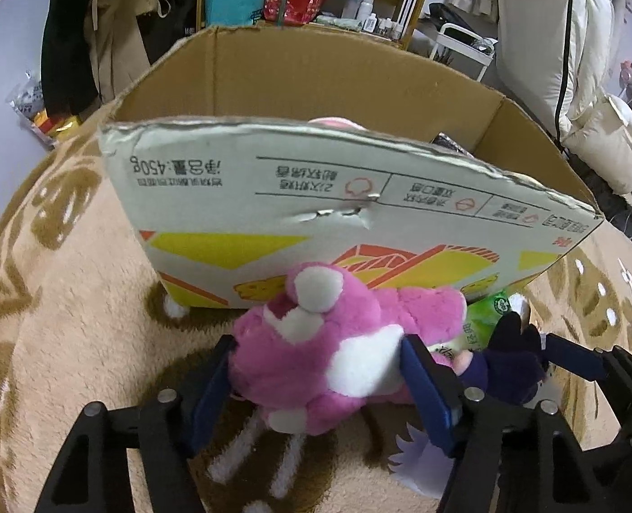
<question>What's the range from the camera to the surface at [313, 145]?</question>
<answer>Looks like 6.2 cm.</answer>
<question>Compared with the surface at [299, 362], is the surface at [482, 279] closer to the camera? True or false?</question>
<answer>false</answer>
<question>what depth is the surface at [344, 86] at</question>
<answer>About 17.5 cm from the camera.</answer>
